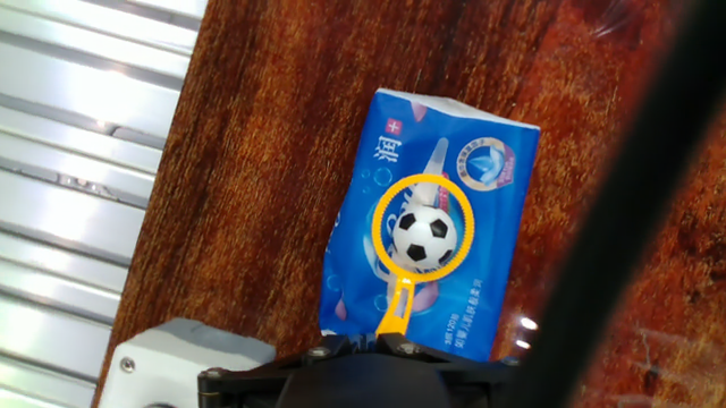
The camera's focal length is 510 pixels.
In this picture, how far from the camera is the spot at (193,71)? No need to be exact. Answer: 332 mm.
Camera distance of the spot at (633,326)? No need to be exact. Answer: 323 mm.
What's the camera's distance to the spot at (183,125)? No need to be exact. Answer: 332 mm.
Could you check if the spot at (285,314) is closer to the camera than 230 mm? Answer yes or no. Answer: No.
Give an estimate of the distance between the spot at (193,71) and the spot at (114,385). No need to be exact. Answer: 193 mm.
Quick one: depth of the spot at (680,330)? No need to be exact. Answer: 322 mm.
